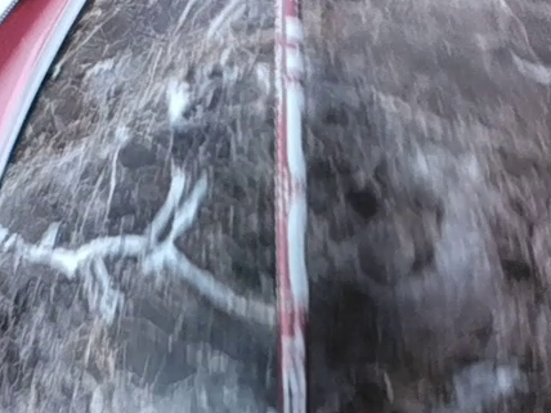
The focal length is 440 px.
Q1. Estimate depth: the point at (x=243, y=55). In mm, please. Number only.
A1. 130

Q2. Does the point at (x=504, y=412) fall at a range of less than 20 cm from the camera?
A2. yes

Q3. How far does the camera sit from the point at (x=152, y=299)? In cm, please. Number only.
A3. 13.1

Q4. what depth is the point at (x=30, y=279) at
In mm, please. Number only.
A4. 160

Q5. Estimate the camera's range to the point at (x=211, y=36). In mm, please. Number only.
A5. 136

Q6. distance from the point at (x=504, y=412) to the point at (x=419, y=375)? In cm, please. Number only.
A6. 2.3

